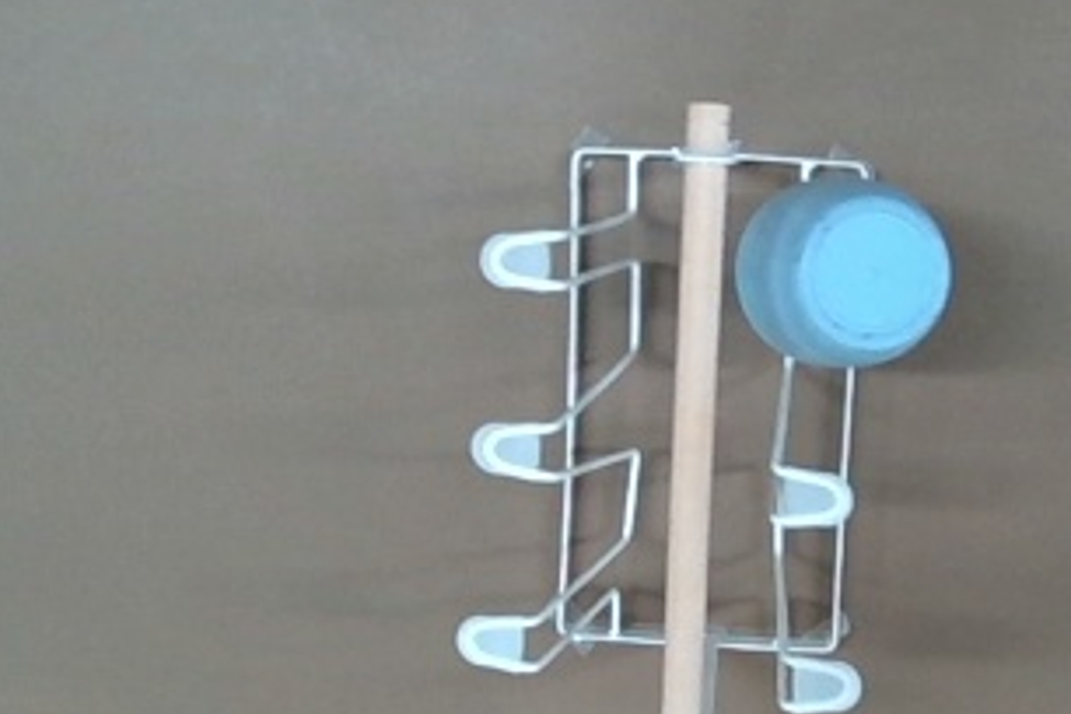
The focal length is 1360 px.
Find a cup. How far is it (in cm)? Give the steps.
Position in the image: (845, 278)
Endpoints: (843, 180), (843, 369)
Span in the image = 369 - 180 = 189 px
Physical span ≈ 6.6 cm
Distance = focal length · physical span / span in the image = 1360 · 6.6 / 189 = 47.5 cm
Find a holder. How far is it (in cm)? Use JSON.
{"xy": [607, 477], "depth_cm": 64.3}
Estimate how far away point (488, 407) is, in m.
0.640
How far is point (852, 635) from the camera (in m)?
0.652
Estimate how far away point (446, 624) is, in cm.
65.9
